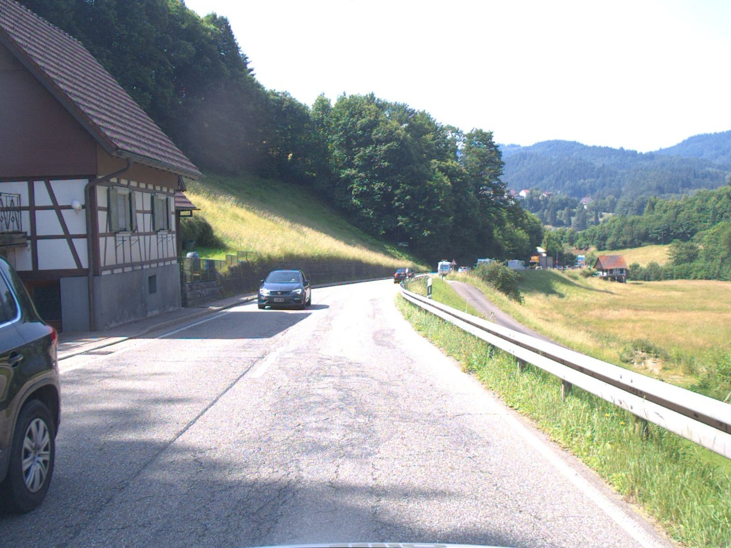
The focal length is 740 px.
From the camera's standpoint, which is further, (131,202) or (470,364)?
(131,202)

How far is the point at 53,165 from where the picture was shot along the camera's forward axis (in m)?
16.9

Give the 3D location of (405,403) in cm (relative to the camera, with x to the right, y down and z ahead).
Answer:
(47, 144, 865)

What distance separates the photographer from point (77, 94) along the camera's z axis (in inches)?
671

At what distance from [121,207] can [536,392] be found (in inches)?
540

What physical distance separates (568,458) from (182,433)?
3451 millimetres

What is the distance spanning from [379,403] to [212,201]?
57.6 meters

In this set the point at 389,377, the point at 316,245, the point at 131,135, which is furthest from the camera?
the point at 316,245

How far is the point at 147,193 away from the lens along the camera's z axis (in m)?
21.5

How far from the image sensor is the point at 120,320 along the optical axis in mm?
18388

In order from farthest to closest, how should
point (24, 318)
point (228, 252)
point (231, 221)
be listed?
point (231, 221) > point (228, 252) > point (24, 318)

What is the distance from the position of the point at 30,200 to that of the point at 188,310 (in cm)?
820

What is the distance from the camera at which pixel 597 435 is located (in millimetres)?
6447

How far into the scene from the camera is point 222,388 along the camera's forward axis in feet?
30.5

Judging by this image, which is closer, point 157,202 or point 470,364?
point 470,364

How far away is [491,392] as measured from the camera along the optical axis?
9.59m

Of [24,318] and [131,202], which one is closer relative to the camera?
[24,318]

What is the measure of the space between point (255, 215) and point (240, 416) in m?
65.5

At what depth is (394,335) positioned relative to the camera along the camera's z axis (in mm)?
17425

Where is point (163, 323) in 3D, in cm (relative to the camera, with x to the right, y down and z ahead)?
(-529, 122, 1925)

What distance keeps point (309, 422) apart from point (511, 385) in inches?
121

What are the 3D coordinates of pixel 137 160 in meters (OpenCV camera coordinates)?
(-5.44, -2.58, 17.50)

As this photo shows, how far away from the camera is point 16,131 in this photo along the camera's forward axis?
16932 mm
